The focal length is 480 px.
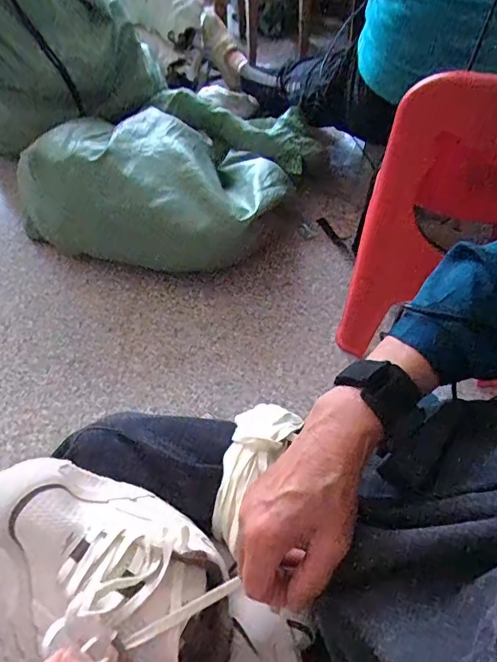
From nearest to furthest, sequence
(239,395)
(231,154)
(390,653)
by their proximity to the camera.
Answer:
(390,653) < (239,395) < (231,154)

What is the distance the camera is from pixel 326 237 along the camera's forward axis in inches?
47.31

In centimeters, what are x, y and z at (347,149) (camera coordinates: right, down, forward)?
(25.3, -46.6, 123.3)

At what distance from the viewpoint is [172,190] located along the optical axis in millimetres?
1037

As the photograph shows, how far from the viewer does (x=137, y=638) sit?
1.122 feet

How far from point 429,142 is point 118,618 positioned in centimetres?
70.2

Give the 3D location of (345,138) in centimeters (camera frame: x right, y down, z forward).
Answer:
(24.7, -49.1, 122.7)

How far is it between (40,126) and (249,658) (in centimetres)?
135.6

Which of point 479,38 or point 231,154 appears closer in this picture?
point 479,38

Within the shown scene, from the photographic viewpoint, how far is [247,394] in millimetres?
995

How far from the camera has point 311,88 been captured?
4.041 feet

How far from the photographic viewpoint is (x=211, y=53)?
168.4 cm

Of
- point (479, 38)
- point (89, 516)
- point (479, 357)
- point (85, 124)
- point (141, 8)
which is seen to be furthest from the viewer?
point (141, 8)

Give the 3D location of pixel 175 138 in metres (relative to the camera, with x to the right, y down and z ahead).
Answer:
(-0.166, -0.443, 1.103)

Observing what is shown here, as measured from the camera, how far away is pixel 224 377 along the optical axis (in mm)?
1014

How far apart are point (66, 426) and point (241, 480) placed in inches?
26.05

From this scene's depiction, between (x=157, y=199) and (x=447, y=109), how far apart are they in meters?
0.624

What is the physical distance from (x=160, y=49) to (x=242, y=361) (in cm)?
118.3

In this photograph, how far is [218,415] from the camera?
3.199 feet

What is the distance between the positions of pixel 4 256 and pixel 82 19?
0.619 meters

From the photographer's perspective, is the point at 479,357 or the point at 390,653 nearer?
the point at 390,653

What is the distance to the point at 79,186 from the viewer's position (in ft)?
3.552

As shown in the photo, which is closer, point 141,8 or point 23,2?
point 23,2
